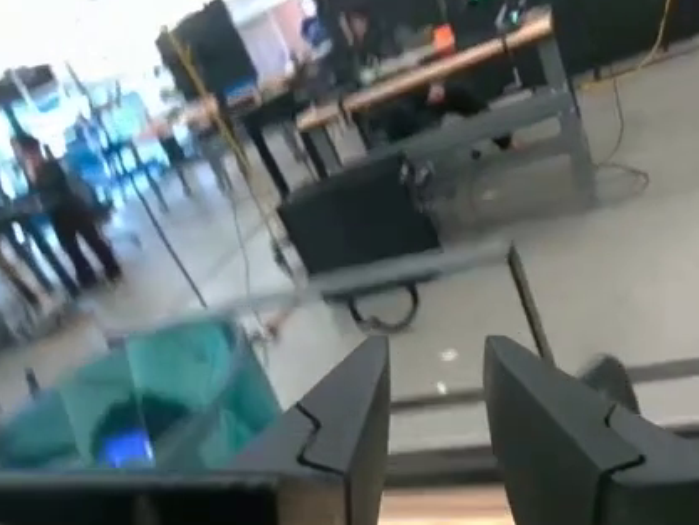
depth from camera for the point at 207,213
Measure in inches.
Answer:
I'd say 183.7 inches.
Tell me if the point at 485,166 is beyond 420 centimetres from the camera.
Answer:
No.
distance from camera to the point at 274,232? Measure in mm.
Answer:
The camera is 4057 millimetres from the point at 274,232.
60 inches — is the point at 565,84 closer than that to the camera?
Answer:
No.
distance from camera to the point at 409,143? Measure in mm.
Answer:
Depth: 2687 millimetres.
